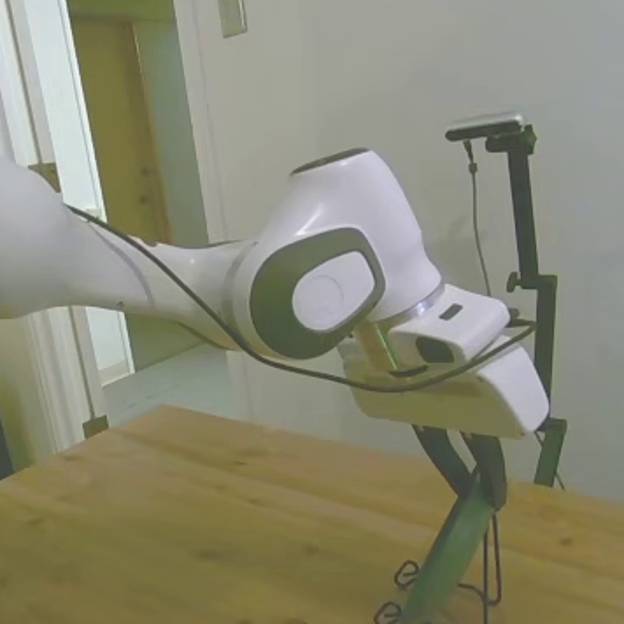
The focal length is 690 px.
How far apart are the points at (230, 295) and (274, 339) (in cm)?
5.1
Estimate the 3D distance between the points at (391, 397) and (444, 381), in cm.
7.5
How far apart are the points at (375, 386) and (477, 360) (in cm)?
14.1
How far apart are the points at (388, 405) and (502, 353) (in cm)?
14.9
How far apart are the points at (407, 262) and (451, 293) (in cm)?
5.3
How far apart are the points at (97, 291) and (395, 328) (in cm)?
23.5
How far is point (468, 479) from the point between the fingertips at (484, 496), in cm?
2.2
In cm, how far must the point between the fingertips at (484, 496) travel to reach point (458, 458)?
4.2
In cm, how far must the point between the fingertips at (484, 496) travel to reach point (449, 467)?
4.3
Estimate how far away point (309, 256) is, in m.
0.482
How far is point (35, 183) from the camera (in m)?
0.419
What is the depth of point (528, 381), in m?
0.522
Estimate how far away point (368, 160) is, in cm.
52.1
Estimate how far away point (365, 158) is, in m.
0.520
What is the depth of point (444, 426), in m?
0.639
